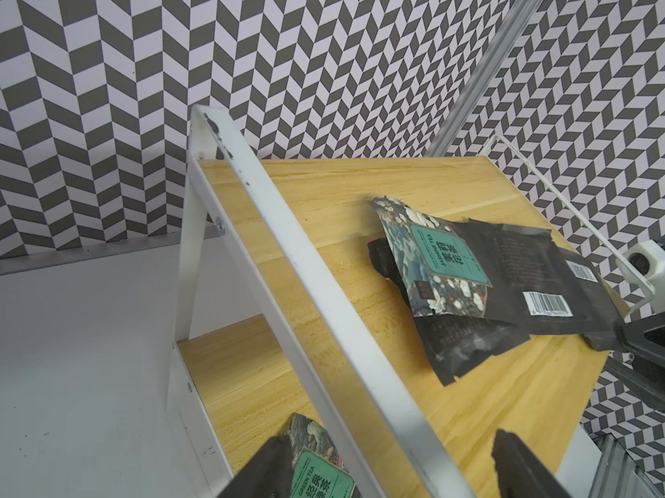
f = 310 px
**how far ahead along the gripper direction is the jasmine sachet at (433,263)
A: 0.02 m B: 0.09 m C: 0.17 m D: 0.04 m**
B

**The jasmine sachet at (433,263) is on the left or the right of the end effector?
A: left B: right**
B

